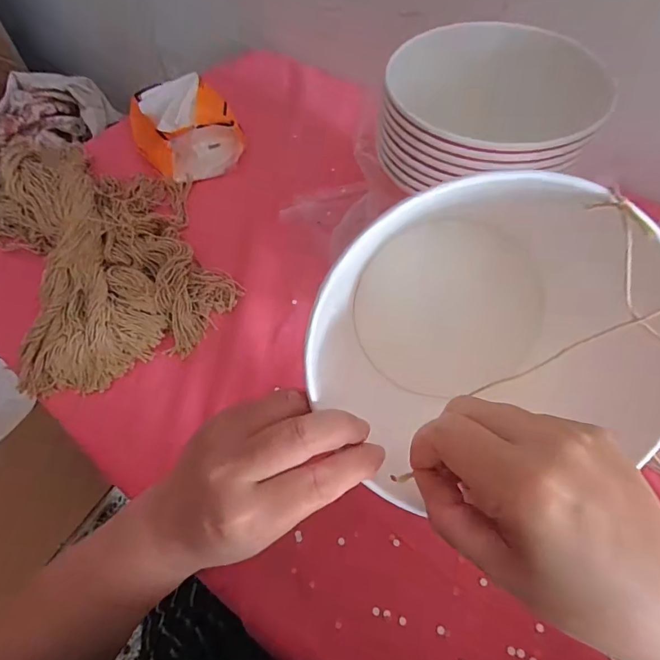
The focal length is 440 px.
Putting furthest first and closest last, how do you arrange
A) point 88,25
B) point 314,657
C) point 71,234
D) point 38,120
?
point 88,25
point 38,120
point 71,234
point 314,657

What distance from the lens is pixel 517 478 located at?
6.55 inches

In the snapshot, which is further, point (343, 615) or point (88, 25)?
point (88, 25)

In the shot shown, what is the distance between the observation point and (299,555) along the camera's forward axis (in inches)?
13.38

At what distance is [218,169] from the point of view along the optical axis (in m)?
0.560

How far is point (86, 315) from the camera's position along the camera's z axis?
0.426m

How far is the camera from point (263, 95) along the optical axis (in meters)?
0.647

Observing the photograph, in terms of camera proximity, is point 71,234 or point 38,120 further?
point 38,120

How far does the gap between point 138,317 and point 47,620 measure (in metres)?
0.257

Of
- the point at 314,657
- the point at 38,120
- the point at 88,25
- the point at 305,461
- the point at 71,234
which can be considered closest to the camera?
the point at 305,461

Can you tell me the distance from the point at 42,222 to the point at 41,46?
39.82 inches

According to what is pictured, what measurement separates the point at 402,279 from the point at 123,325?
27.6 centimetres

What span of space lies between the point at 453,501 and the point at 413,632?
181 millimetres

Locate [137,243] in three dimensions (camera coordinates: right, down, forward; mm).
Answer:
(-204, -91, 455)

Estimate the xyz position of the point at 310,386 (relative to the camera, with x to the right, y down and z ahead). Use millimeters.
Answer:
(-10, 27, 211)

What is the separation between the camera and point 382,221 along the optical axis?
0.630 ft

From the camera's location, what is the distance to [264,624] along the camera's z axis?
0.322 metres

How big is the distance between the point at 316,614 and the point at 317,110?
23.85 inches

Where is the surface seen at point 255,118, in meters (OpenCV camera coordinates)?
(-0.104, -0.293, 0.608)

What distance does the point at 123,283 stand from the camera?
0.432 meters

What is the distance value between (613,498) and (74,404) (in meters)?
0.420

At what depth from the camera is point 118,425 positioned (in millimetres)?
405
